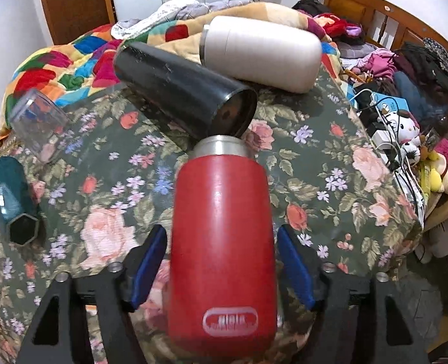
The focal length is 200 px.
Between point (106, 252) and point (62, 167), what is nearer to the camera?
point (106, 252)

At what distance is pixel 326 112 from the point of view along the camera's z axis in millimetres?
210

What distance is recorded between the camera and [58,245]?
0.427ft

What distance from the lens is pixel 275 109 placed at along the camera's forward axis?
208mm

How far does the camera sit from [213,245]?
85mm

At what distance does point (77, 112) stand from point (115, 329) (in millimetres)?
283

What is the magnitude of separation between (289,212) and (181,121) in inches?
4.52

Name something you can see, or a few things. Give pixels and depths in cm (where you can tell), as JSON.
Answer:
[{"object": "black cup", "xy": [187, 92], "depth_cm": 14.2}, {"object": "teal cup", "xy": [10, 195]}, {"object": "white cup", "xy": [260, 50], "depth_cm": 17.4}, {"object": "clear glass", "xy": [39, 127]}]

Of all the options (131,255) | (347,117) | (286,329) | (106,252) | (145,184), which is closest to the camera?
(131,255)

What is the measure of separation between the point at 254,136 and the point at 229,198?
0.109 meters

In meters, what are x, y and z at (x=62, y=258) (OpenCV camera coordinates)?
(-0.145, 0.071, 0.124)

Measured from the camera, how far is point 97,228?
5.50 inches

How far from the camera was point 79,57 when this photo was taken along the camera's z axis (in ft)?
1.683

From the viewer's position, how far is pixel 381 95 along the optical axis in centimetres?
45.4

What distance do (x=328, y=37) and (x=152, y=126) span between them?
2.508 ft

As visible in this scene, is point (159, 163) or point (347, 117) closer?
point (159, 163)

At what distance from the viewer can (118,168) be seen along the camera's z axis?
0.169 meters

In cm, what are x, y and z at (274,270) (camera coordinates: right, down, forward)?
(2.6, 4.5, 9.2)
